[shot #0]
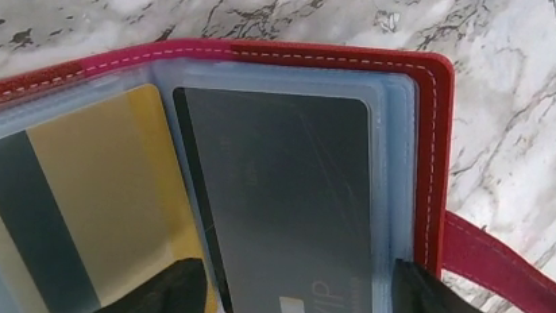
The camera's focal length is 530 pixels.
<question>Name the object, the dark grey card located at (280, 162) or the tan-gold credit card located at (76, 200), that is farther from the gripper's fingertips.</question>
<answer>tan-gold credit card</answer>
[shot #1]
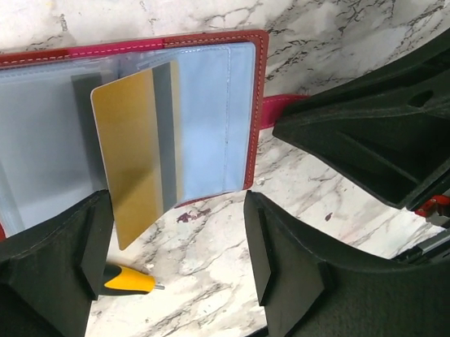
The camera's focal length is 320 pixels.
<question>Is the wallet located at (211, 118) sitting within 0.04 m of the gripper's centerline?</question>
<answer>yes</answer>
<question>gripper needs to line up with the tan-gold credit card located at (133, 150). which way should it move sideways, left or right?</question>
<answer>left</answer>
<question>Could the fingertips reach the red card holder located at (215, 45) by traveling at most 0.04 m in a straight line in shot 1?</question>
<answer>no</answer>
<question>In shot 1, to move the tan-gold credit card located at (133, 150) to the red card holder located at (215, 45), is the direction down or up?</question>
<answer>up</answer>
